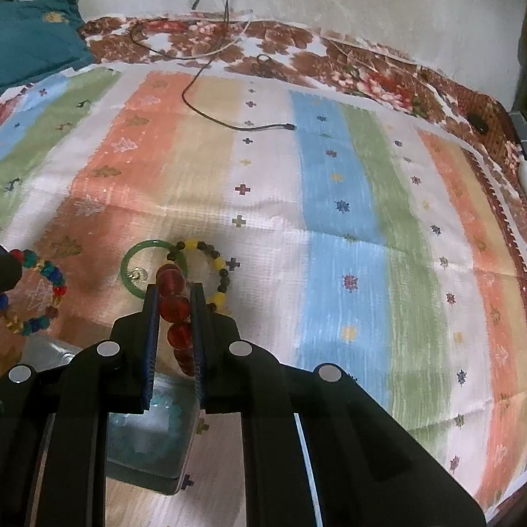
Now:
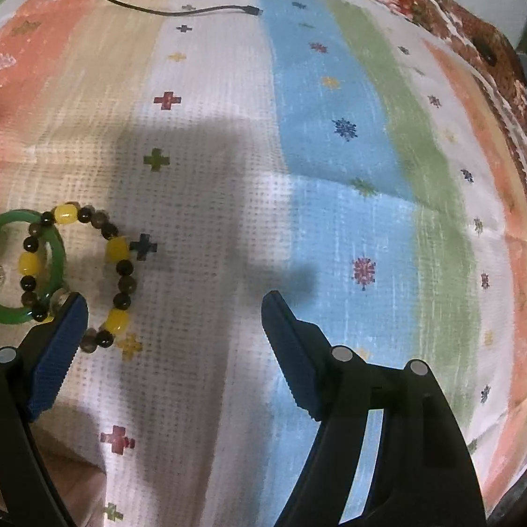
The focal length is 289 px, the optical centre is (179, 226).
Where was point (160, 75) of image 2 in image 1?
[236, 172]
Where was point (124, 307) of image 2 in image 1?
[223, 291]
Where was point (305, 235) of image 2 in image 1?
[315, 262]
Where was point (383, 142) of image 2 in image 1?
[368, 213]
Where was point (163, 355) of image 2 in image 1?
[242, 317]
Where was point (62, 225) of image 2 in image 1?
[187, 250]
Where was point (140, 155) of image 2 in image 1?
[230, 218]
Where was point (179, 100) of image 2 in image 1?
[249, 189]
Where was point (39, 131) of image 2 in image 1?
[166, 197]
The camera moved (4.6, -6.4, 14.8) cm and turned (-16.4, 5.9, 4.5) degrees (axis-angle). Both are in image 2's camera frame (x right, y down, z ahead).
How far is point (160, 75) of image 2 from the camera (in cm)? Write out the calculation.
Match in image 1: (236, 172)
Lens distortion: too large to triangulate
Depth by eye ≈ 21.2 cm
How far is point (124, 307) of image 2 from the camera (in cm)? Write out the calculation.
Match in image 1: (223, 291)
Lens distortion: small
Without the rotation = (223, 291) rotated by (16.4, -5.9, -4.5) degrees = (194, 205)
Shift in y = 205 − 307 = -102 px
Pixels from centre = 205 − 226 = -21 px
Depth = (focal length × move down − pixels from centre × move ahead) / shift = (289 × (-6.4) − (-21) × 14.8) / (-102) = (-1849.6 − (-310.8)) / (-102) = -1538.8 / (-102) = 15.1 cm
